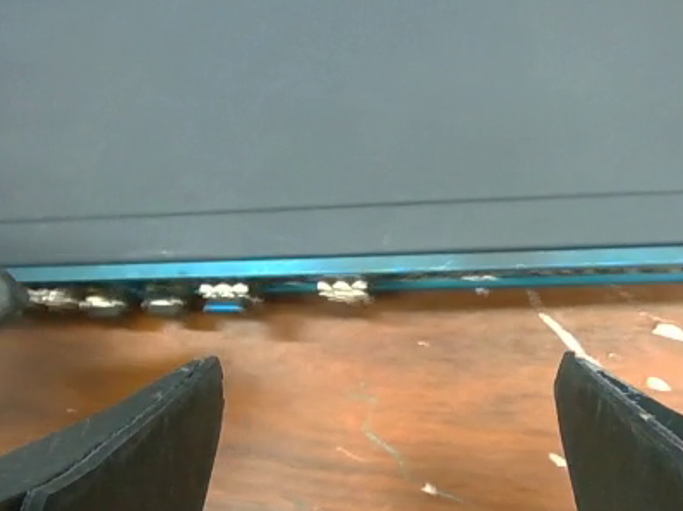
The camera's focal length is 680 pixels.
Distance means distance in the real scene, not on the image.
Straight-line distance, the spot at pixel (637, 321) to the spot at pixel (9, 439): 9 inches.
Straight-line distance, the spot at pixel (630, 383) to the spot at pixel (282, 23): 7 inches.
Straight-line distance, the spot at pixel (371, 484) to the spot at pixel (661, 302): 5 inches.
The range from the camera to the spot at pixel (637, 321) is 9 inches.
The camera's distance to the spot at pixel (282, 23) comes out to 9 inches.
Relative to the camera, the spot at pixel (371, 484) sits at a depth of 9 inches.
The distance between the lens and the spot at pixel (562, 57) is 8 inches.
